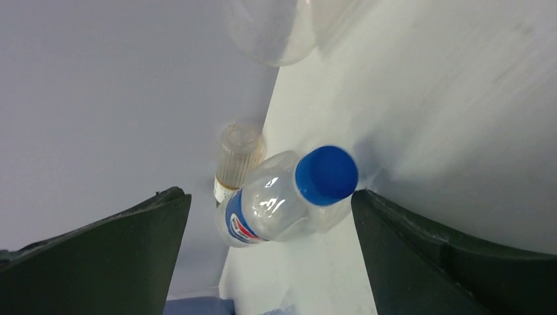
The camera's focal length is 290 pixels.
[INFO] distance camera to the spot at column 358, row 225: 141 millimetres.
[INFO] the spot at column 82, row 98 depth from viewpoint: 281 millimetres.
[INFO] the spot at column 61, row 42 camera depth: 236 millimetres.
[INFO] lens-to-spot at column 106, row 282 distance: 77 millimetres.
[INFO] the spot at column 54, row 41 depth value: 234 millimetres.
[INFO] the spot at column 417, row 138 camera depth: 123 millimetres.
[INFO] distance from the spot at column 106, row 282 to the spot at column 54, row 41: 246 millimetres.
